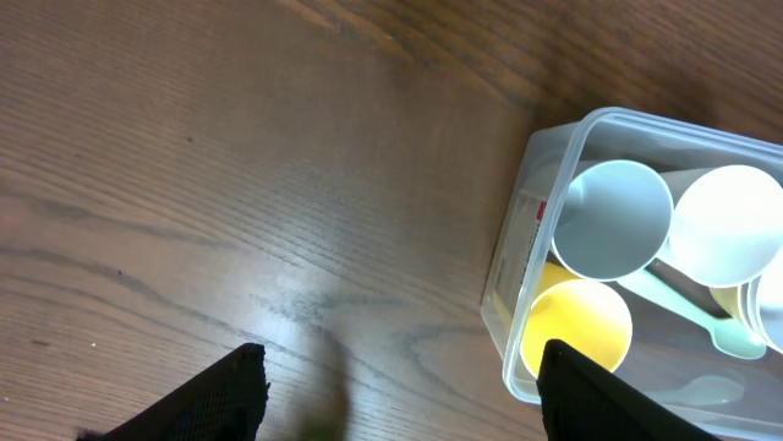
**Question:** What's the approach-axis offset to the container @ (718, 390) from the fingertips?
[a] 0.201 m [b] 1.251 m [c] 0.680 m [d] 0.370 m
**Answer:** [a]

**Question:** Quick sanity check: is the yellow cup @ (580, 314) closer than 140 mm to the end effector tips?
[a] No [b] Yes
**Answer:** [a]

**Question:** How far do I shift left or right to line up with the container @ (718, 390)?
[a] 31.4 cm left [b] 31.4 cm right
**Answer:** [b]

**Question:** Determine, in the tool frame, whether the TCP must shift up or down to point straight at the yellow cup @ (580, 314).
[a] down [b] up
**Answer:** [a]

